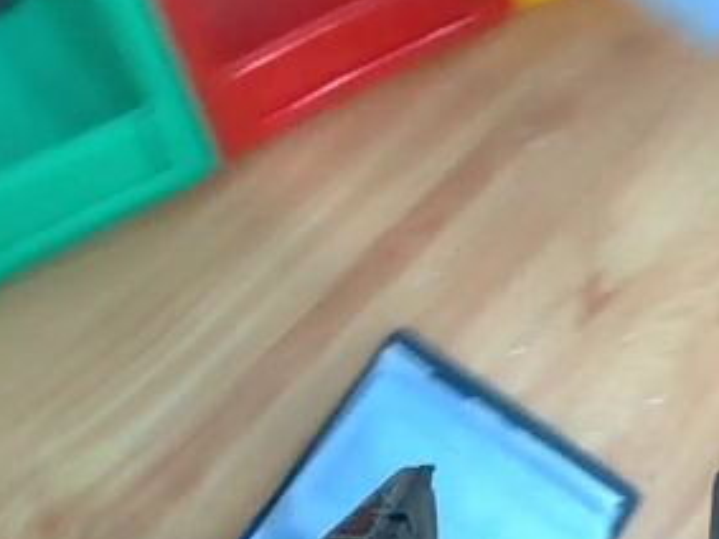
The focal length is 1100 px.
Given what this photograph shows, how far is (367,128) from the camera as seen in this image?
409 mm

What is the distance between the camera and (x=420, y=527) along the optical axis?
0.128 m

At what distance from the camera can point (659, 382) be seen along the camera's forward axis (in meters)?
0.387

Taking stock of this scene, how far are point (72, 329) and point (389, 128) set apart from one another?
0.129 meters

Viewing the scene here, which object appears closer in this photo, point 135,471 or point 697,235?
point 135,471

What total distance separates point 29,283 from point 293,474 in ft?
0.341

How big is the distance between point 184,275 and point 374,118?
0.089m

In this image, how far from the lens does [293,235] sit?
1.288ft

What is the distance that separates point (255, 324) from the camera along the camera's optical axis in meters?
0.380

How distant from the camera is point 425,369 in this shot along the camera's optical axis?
37.3 centimetres

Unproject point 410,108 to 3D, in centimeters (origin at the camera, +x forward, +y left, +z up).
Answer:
(41.4, -2.1, 5.9)

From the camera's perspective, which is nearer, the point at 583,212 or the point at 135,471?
the point at 135,471

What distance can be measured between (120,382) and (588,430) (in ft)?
0.511

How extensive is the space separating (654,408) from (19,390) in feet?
0.689

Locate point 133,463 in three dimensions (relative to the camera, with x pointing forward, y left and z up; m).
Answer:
(0.361, 0.069, -0.062)

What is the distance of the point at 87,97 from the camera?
0.398 m

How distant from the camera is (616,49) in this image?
1.420 ft

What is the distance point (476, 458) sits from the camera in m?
0.359

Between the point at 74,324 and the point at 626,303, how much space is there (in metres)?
0.188

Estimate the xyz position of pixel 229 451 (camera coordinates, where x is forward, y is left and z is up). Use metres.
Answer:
(0.365, 0.040, -0.059)
